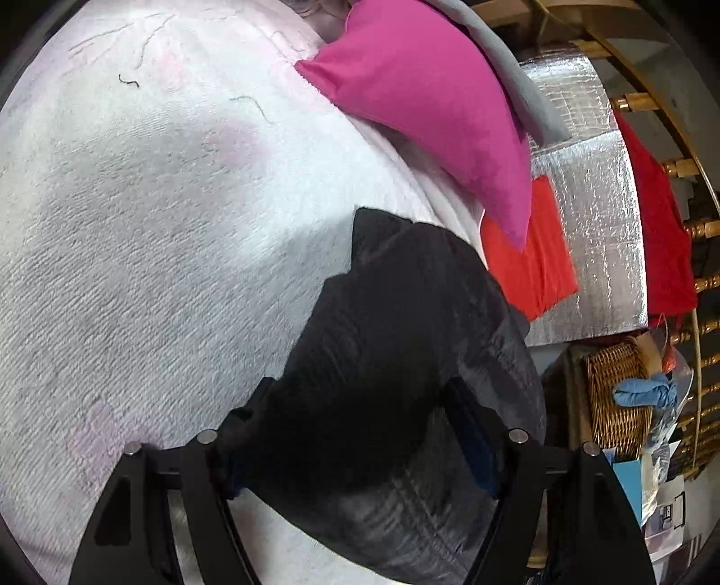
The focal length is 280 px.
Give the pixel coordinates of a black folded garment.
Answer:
(396,323)

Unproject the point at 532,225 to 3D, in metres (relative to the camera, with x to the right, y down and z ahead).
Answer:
(0.484, -0.235, 0.640)

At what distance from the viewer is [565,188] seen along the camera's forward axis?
620 millimetres

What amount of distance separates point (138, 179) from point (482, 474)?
0.531 feet

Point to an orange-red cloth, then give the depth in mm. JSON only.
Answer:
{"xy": [531, 261], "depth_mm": 653}

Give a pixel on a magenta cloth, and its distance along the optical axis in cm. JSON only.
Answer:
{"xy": [426, 104], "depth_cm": 19.8}

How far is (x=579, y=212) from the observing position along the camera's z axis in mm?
628

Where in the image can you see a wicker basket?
(606, 409)

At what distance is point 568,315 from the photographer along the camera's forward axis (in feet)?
2.58

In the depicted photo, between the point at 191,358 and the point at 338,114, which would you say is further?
the point at 338,114

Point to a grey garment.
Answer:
(516, 75)

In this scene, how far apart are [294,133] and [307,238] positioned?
0.243 feet

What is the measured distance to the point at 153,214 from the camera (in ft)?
0.25

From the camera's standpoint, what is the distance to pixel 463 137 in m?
0.23

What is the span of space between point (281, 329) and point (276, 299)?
1.4cm

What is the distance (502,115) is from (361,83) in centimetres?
16.5

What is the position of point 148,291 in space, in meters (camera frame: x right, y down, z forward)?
(-0.072, -0.006, 0.074)

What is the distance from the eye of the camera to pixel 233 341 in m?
0.10

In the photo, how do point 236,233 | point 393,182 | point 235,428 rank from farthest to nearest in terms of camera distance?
point 393,182 → point 236,233 → point 235,428

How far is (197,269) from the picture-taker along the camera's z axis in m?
0.09

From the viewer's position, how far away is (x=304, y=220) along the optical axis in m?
0.14

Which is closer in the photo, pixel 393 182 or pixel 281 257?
pixel 281 257

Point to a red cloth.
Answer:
(657, 226)
